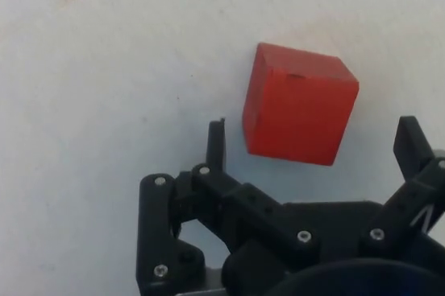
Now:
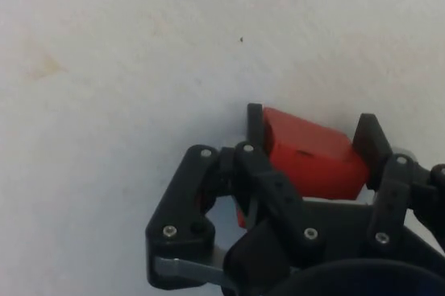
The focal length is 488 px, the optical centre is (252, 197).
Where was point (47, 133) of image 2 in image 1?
[76, 56]
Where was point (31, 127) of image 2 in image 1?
[61, 49]
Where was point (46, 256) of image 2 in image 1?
[68, 180]
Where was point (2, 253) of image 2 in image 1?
[27, 175]
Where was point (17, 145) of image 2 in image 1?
[47, 67]
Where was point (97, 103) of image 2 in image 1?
[125, 29]
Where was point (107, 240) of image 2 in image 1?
[127, 167]
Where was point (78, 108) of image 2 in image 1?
[107, 32]
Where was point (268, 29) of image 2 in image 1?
out of view
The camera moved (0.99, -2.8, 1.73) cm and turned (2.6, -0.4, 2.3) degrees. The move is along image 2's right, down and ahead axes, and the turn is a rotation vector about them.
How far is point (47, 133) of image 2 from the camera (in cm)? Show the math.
In image 1: (76, 56)
Lens distortion: small
With the camera's turn undone = (76, 56) rotated by (-2.6, 0.4, -2.3) degrees = (77, 87)
Disparity in y = 87 - 133 = -46 px
Pixels from centre = 87 - 197 = -110 px
Depth = (focal length · move down - pixels from centre · move ahead) / disparity = (488 · (-2.8) - (-110) · 1.73) / (-46) = (-1366.4 - (-190.3)) / (-46) = -1176.1 / (-46) = 25.6 cm
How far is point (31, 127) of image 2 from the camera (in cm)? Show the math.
In image 1: (61, 49)
Lens distortion: small
With the camera's turn undone = (61, 49) rotated by (-2.6, 0.4, -2.3) degrees = (62, 81)
Disparity in y = 81 - 127 = -46 px
Pixels from centre = 81 - 197 = -116 px
Depth = (focal length · move down - pixels from centre · move ahead) / disparity = (488 · (-2.8) - (-116) · 1.73) / (-46) = (-1366.4 - (-200.68)) / (-46) = -1165.72 / (-46) = 25.3 cm
